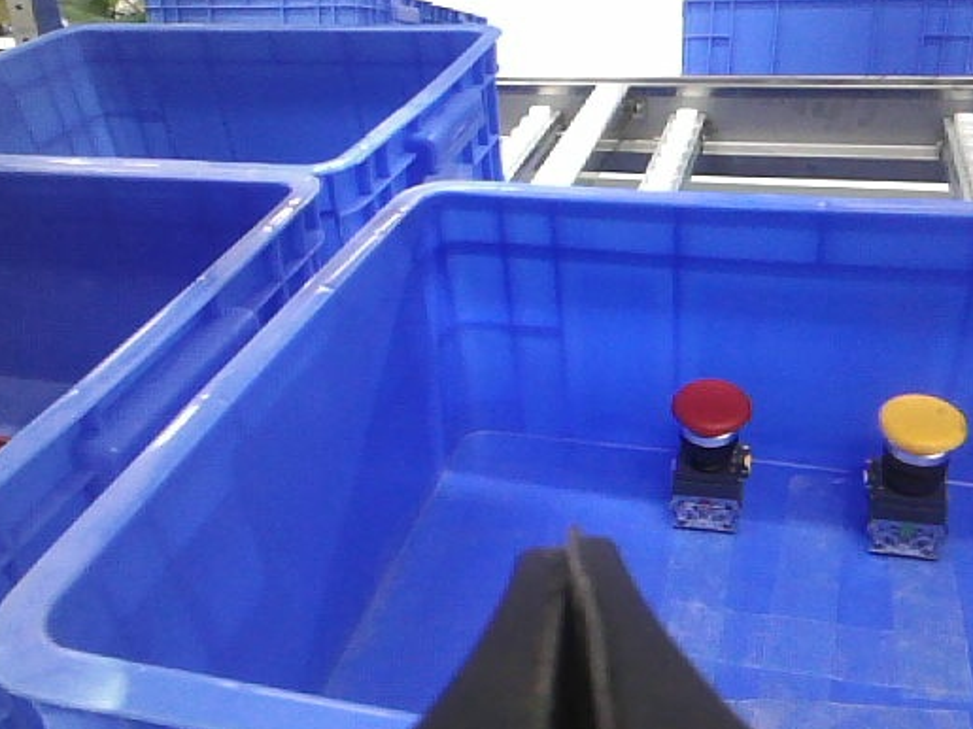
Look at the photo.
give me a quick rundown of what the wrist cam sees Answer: A blue plastic bin holds two push-button switches, one with a red cap and one with a yellow cap. More blue bins sit to the left and behind, near a metal frame with pale bars. Dark gripper fingers poke in at the bottom of the view.
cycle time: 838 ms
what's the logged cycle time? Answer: 838 ms
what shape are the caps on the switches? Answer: They're round and mushroom-like.
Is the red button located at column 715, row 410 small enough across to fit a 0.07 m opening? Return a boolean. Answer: True
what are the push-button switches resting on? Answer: They're on the floor of a blue plastic bin.
